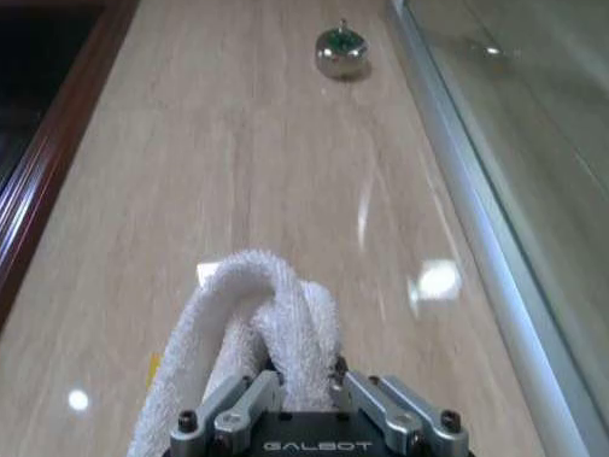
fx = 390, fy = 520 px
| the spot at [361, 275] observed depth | 15.3in |
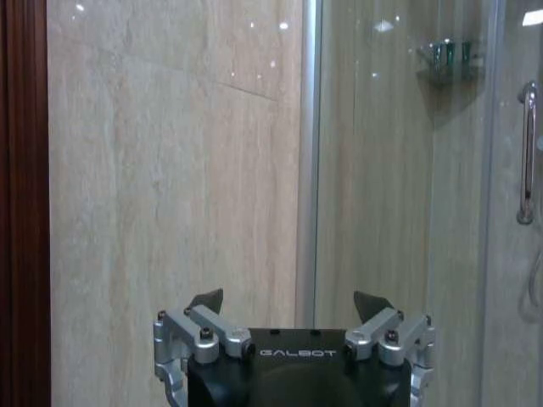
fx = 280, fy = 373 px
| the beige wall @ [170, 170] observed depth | 18.8in |
